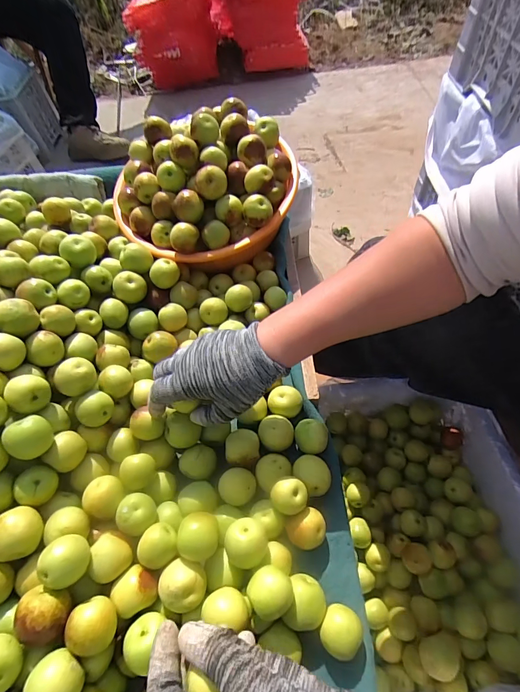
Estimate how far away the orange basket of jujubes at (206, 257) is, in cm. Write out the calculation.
Opposite edges: (115, 220), (299, 178)
True size: about 26.6 cm
Apparent size = sqrt((299 - 115)^2 + (220 - 178)^2) = 189 px
Focal length: about 360 px
Depth = focal length * true size / apparent size = 360 * 26.6 / 189 = 50.7 cm
